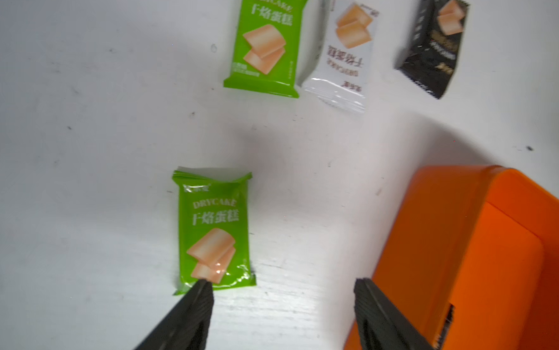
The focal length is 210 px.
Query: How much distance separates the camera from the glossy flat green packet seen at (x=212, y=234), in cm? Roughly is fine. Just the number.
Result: 14
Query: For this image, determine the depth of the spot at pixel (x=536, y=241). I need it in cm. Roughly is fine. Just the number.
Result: 22
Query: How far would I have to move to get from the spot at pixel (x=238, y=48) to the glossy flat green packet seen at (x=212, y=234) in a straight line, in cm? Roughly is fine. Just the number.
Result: 12
